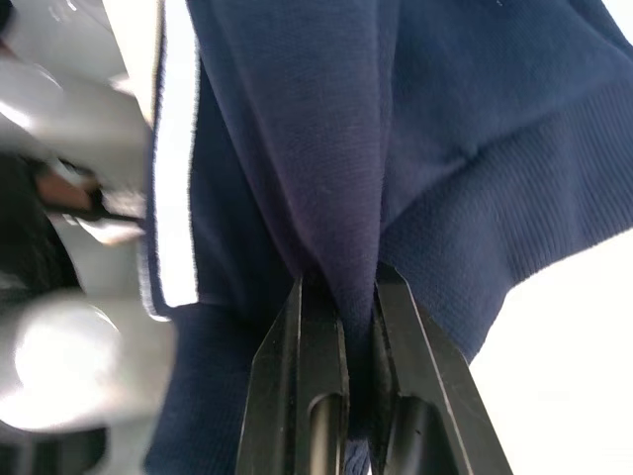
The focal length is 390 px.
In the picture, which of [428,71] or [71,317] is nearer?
[428,71]

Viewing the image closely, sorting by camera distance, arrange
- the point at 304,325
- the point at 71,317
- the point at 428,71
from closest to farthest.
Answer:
the point at 304,325
the point at 428,71
the point at 71,317

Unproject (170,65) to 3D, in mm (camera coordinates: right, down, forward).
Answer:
(-43, -52, 117)

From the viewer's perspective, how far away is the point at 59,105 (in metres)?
0.338

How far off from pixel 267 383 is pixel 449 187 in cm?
6.3

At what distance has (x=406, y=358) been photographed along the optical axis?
0.062 m

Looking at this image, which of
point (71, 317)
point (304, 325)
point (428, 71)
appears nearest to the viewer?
point (304, 325)

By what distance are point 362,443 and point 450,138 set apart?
2.79 inches

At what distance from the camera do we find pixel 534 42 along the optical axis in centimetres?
9.2

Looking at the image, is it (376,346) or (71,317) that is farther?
(71,317)

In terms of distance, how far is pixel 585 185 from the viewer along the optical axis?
0.097 meters

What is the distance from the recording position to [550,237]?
0.096 m

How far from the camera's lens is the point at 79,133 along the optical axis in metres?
0.355

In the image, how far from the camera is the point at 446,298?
0.092m

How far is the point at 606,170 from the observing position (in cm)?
9.7

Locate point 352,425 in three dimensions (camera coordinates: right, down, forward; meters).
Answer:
(0.008, 0.035, 0.072)

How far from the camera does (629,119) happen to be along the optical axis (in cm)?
9.6

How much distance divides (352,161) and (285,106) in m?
0.017

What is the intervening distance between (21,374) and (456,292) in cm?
28.7

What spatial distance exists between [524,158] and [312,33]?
6.0 centimetres

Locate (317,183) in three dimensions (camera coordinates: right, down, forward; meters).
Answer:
(0.001, -0.010, 0.071)
